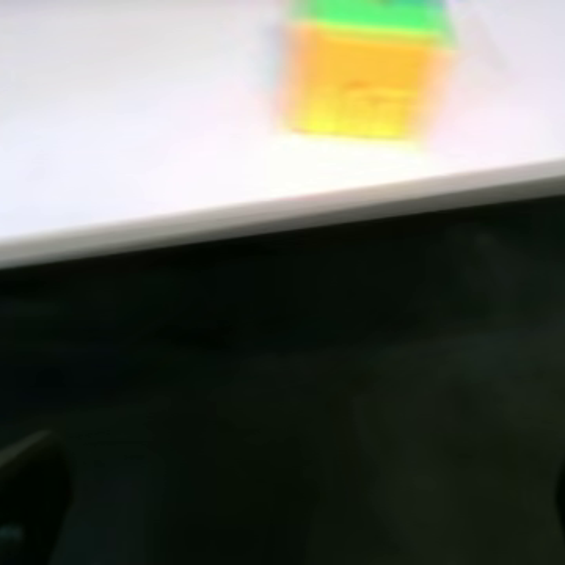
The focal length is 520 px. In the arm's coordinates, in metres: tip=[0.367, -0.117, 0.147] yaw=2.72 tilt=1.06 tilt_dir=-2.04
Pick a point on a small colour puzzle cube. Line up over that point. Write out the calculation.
Small colour puzzle cube: pixel (371, 44)
Going straight down, the gripper lands at: (283, 533)
Gap right in the image ~ 0.016 m
Gap up in the image ~ 0.140 m
Image right, in the arm's axes = (cos(yaw), sin(yaw)) = (cos(2.72), sin(2.72)) = (-0.912, 0.409)
Image up, in the arm's axes = (-sin(yaw), cos(yaw)) = (-0.409, -0.912)
Move = gap right * image right + gap up * image up = 0.016 * (-0.912, 0.409) + 0.140 * (-0.409, -0.912) = (-0.072, -0.121) m
Target = tip + move = (0.367, -0.117) + (-0.072, -0.121) = (0.295, -0.238) m
Distance to move = sqrt((-0.072)**2 + (-0.121)**2) = 0.141 m
Lined up before moving (within 0.02 m)? 0.141 >= 0.02, so no
